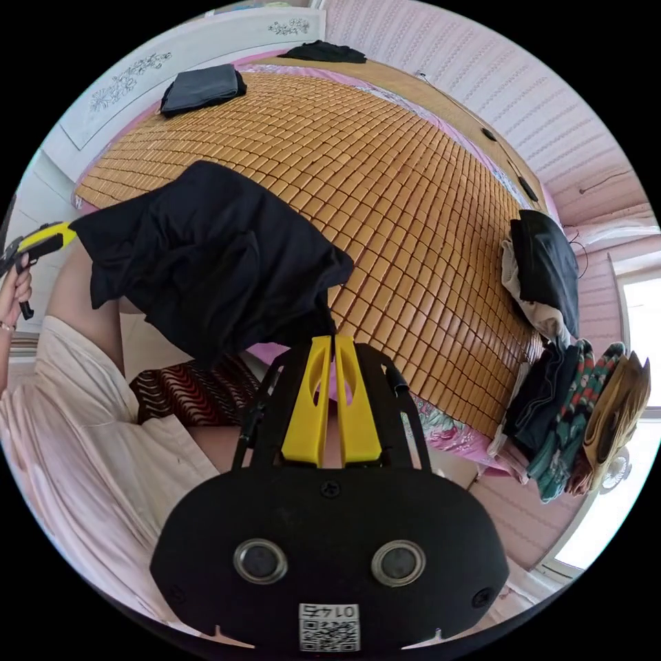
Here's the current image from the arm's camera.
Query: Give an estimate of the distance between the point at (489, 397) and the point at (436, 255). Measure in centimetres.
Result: 34.1 centimetres.
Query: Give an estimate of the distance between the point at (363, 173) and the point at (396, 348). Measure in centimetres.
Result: 35.7 centimetres.
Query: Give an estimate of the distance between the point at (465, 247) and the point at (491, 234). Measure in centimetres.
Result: 15.9 centimetres.
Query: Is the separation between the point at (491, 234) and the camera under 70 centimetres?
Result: Yes.
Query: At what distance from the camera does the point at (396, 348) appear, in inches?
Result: 12.0 inches.
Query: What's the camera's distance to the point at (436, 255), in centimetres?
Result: 32.7 centimetres.
